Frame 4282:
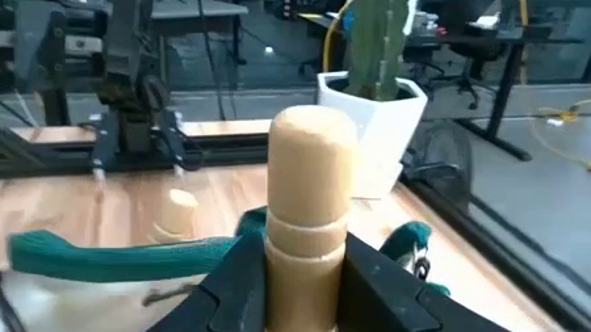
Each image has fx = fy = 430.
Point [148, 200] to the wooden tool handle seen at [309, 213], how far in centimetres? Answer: 48 cm
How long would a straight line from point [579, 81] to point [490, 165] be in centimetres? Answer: 287 cm
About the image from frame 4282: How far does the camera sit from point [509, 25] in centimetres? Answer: 277 cm
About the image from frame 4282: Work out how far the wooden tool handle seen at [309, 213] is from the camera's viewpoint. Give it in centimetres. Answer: 8 cm
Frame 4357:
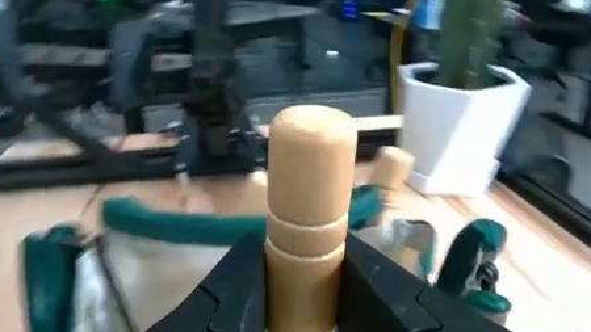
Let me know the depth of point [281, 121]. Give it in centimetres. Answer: 8 cm
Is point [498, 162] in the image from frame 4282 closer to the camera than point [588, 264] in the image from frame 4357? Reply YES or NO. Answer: NO
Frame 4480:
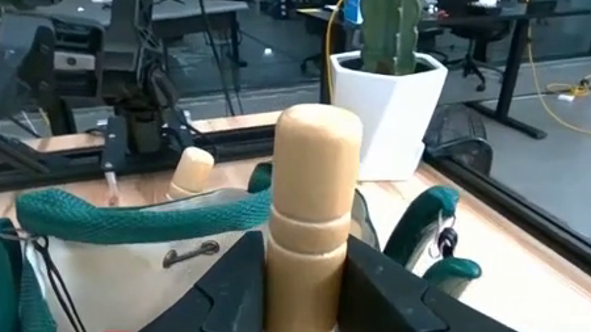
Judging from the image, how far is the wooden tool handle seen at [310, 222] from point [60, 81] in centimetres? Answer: 28 cm
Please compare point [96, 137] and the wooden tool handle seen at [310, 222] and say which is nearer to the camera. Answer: The wooden tool handle seen at [310, 222]
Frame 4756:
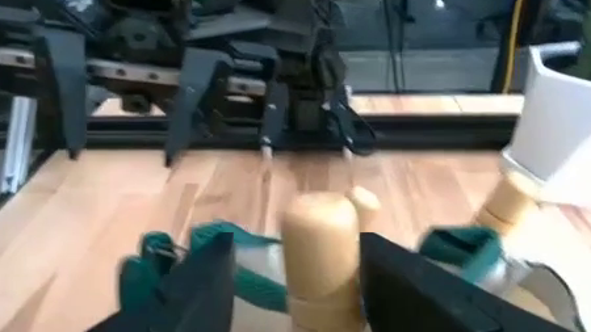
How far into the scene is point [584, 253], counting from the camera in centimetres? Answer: 41 cm
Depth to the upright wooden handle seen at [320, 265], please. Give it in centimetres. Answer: 9 cm
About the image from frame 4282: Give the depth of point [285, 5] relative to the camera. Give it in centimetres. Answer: 354 cm
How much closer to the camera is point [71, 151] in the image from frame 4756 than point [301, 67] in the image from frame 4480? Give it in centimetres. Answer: 347 cm
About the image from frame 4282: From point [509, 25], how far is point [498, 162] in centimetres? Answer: 87 cm
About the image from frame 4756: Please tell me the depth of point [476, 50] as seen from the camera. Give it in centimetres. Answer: 348 cm
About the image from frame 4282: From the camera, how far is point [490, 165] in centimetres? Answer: 285 cm
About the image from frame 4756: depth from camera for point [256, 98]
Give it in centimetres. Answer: 30 cm
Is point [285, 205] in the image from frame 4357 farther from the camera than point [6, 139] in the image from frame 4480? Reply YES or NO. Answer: NO
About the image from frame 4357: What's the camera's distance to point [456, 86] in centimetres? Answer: 52 cm
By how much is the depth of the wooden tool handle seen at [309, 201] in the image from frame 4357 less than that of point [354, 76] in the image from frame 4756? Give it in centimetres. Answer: 304 cm
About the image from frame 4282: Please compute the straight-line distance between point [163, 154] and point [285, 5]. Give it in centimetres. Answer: 322 cm
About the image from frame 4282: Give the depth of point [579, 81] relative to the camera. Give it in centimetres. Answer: 487 cm
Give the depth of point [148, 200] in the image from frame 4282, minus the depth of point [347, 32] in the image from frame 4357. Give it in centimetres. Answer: -306 cm
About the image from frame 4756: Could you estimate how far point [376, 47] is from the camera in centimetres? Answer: 351 cm
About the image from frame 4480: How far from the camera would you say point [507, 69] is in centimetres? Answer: 307 cm
